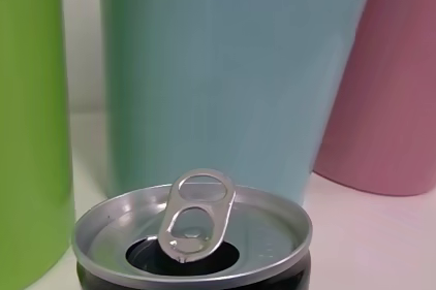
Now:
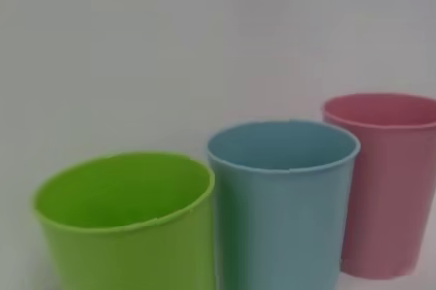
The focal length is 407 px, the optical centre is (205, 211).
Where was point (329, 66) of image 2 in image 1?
out of view
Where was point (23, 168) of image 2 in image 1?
out of view
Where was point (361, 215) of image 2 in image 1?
[377, 71]
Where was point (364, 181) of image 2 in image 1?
out of view
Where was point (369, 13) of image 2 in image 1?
out of view
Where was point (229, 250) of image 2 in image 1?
[117, 44]
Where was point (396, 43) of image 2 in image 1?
out of view
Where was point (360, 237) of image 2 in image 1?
[365, 116]
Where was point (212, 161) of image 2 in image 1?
out of view
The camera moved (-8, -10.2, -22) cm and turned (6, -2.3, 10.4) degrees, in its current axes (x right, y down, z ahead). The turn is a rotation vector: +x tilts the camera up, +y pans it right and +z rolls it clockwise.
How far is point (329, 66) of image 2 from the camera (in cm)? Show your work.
Match in image 1: out of view, so can't triangulate
Depth by eye ≈ 68.1 cm
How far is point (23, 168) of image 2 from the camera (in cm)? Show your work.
Match in image 1: out of view, so can't triangulate
Depth by eye ≈ 47.4 cm
